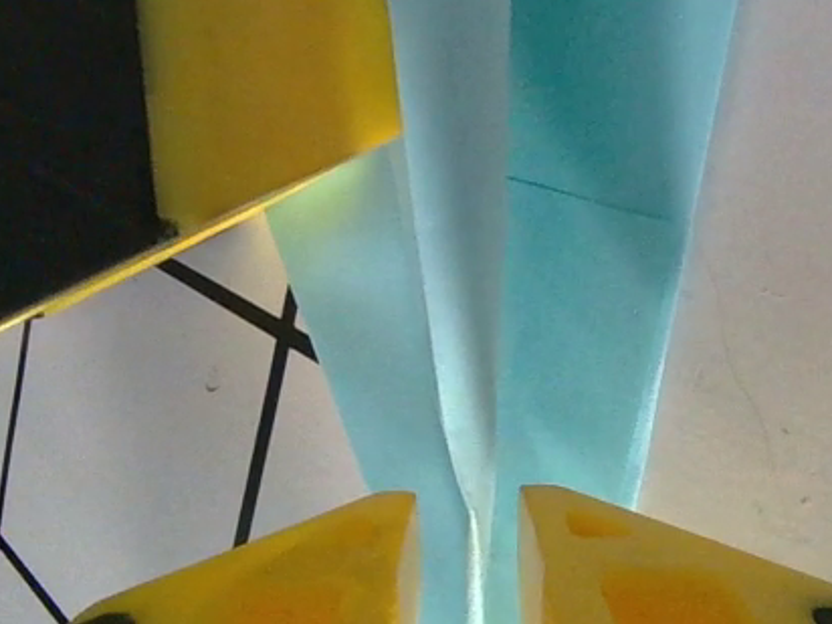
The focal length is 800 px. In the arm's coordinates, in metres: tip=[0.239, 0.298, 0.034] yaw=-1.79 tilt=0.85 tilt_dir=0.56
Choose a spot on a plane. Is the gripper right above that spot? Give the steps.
Plane: at (610, 47)
Going straight down, the gripper lands at: (558, 498)
Gap right in the image ≈ 0.012 m
Gap up in the image ≈ 0.060 m
Image right, in the arm's axes = (cos(yaw), sin(yaw)) = (cos(-1.79), sin(-1.79)) = (-0.217, -0.976)
Image up, in the arm's axes = (-sin(yaw), cos(yaw)) = (0.976, -0.217)
Move = gap right × image right + gap up × image up = 0.012 × (-0.217, -0.976) + 0.060 × (0.976, -0.217) = (0.056, -0.025) m
Goal = tip + move = (0.239, 0.298) + (0.056, -0.025) = (0.295, 0.273) m
Distance to move = √(0.056² + (-0.025)²) = 0.061 m
Lined up (within 0.02 m)? 0.061 ≥ 0.02, so no
